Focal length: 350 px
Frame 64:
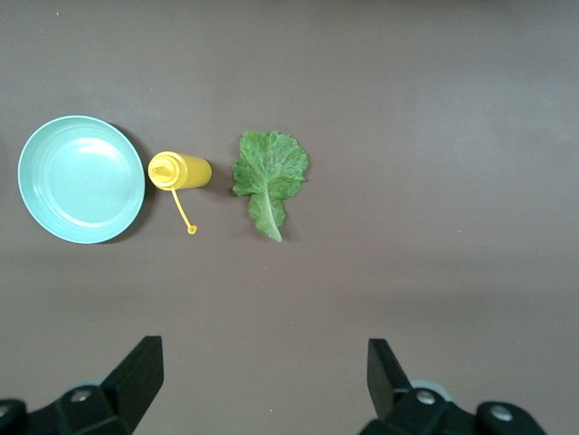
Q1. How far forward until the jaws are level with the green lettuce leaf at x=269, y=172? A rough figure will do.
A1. 391 mm

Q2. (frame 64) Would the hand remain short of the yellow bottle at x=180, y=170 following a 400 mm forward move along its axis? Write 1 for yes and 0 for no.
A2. 0

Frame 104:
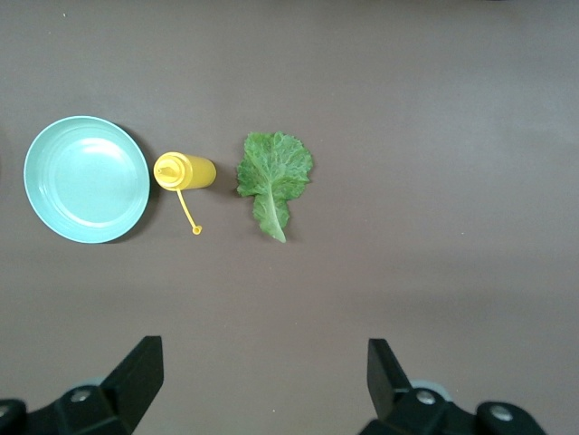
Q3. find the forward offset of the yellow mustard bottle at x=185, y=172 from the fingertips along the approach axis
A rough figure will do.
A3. 273 mm

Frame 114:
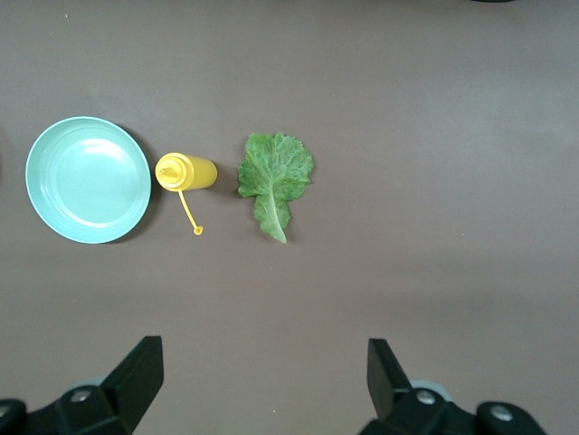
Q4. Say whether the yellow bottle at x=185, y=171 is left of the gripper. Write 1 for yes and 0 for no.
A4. 1

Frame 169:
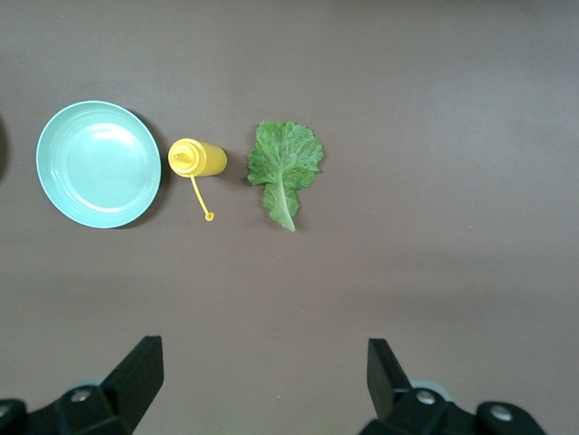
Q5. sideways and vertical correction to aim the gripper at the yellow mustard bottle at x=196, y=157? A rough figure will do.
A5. left by 101 mm, up by 103 mm

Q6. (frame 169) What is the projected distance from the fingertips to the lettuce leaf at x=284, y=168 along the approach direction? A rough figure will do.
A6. 396 mm

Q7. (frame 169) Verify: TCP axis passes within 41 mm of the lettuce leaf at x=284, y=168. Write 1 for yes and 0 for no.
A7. 0

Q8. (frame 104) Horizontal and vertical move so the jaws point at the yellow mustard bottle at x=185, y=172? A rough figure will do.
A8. left by 115 mm, up by 85 mm

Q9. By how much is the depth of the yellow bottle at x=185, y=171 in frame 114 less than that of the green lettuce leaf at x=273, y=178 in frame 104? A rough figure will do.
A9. 123 mm

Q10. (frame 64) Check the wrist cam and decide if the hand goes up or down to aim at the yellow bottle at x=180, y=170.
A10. up

